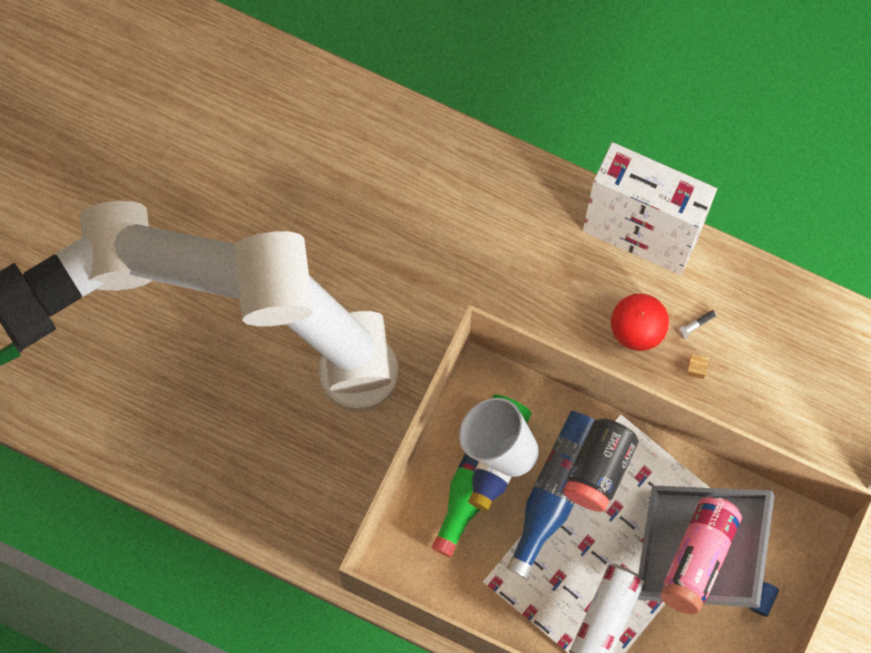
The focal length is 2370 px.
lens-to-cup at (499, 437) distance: 3.20m
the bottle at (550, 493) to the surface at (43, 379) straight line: 0.74m
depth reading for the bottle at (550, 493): 3.19m
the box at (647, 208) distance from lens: 3.19m
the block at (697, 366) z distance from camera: 3.33m
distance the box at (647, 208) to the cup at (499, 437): 0.37m
